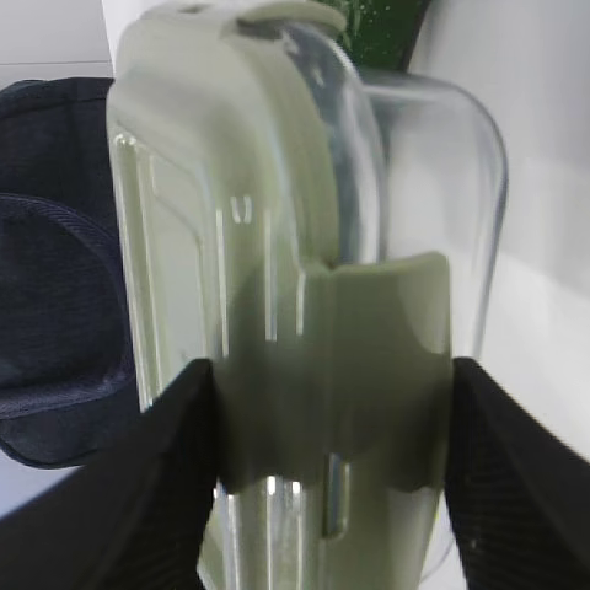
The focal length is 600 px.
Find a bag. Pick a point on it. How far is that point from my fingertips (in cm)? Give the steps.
Where the fingertips would meet: at (330, 398), depth ≈ 12.1 cm
Bag: at (31, 245), depth ≈ 33.6 cm
Forward = object depth − fingertip depth = 33.6 − 12.1 = 21.5 cm
Right of the fingertips ≈ -16.8 cm
Down from the fingertips ≈ -4.1 cm
Distance = √(forward² + right² + down²) = √(21.5² + (-16.8)² + (-4.1)²) = 27.6 cm
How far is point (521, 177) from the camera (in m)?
0.204
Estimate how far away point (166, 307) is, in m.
0.145
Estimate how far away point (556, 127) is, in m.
0.187
